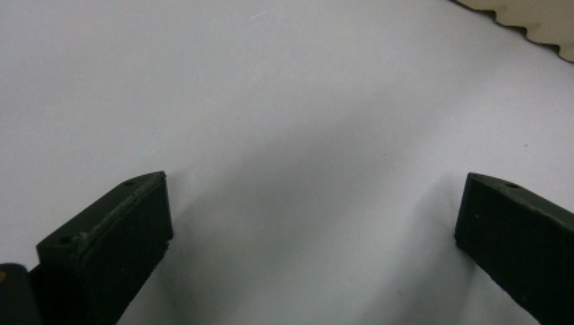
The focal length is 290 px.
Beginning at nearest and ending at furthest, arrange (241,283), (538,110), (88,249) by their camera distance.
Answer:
(88,249) < (241,283) < (538,110)

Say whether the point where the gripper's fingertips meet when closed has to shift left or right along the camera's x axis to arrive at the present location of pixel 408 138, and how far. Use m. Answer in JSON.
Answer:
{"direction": "right", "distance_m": 0.038}

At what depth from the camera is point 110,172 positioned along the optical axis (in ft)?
0.361

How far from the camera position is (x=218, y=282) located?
0.308 feet

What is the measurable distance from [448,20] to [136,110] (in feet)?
0.492

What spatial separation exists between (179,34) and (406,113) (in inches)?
4.33

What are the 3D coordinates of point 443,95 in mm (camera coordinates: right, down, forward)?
(66, -28, 123)

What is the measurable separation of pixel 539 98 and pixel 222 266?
143mm

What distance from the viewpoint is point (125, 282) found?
6.5 cm

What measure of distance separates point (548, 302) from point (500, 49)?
11.6 centimetres

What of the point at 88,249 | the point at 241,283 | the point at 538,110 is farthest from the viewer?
the point at 538,110

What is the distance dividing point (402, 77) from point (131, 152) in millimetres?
116

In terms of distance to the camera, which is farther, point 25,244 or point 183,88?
point 183,88

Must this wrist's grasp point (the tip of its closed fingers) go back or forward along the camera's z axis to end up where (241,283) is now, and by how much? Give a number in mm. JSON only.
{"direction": "back", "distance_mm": 20}

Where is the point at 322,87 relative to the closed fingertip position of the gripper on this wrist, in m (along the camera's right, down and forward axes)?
(0.006, -0.040, 0.012)

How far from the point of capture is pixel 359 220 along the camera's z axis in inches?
4.01

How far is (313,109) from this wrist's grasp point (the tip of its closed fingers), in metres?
0.030

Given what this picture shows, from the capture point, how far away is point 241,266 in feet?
0.315

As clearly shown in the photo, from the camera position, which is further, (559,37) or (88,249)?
(559,37)

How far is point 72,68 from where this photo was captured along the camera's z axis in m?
0.131

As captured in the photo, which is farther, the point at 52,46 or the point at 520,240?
the point at 52,46

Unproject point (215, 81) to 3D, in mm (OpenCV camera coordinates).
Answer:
(-31, -35, 127)

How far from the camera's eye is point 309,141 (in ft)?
0.376

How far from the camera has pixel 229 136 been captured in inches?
4.56

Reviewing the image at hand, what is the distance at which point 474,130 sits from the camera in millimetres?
116

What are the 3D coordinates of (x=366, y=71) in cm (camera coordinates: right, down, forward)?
(3.5, -4.0, 12.9)

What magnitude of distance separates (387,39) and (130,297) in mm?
139
